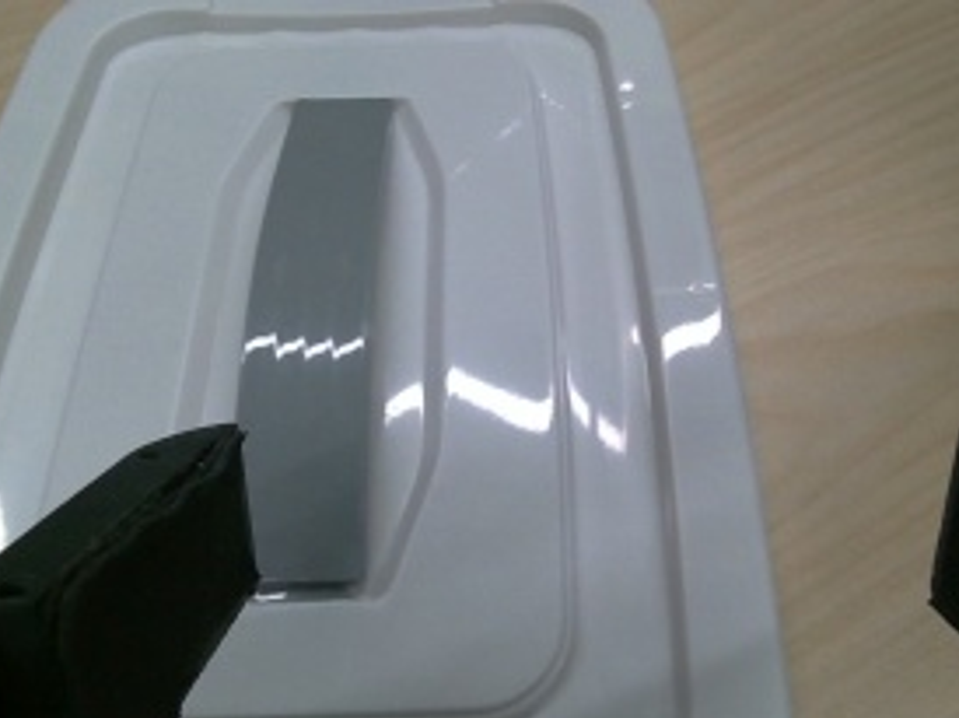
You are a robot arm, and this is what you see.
<question>If you index the photo as a matrix with rows counted from the top, does the grey handle strip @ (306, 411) sit in a later row than the lid? Format: JSON</question>
<answer>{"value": "no"}</answer>
<question>Which is horizontally closer to the left edge of the image, the lid or the grey handle strip? Format: JSON</question>
<answer>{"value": "the grey handle strip"}</answer>
<question>On a slide of this picture viewed from its reverse side, which way from the lid is the grey handle strip, left or right? Format: JSON</question>
<answer>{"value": "right"}</answer>
